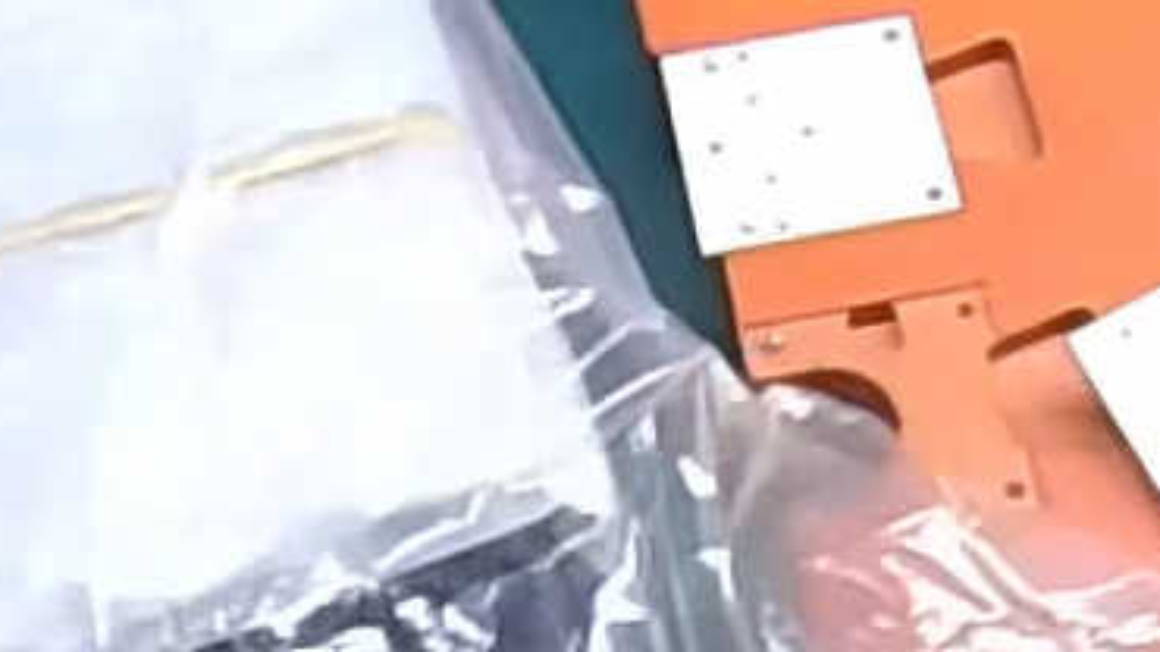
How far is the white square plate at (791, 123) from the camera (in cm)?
38.7
